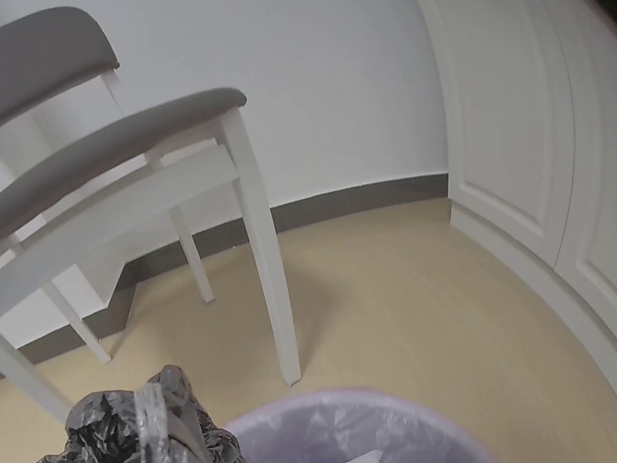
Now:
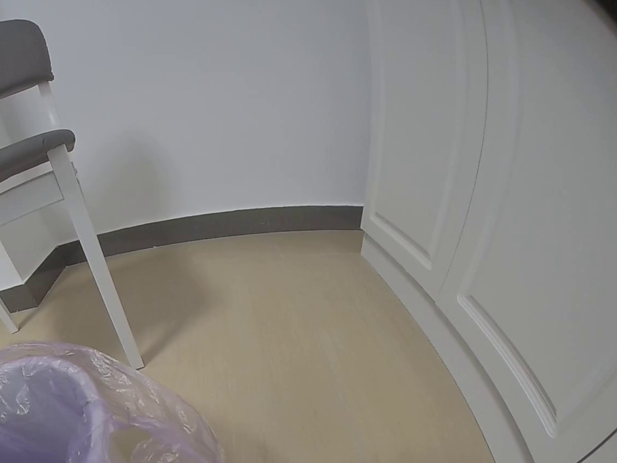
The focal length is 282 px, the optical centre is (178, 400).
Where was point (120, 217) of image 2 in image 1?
[194, 220]
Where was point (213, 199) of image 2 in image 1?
[291, 187]
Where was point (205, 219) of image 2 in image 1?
[286, 210]
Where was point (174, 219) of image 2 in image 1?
hidden
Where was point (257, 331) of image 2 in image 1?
[405, 321]
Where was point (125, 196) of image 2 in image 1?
[197, 197]
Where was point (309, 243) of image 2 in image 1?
[397, 219]
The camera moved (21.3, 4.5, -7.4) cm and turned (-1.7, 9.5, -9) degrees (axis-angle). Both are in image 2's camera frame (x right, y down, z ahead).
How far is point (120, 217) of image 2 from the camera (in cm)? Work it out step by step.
Match in image 1: (194, 220)
Lens distortion: too large to triangulate
Depth ~ 87.9 cm
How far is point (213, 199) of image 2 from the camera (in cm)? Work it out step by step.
Match in image 1: (291, 187)
Lens distortion: too large to triangulate
Depth ~ 82.0 cm
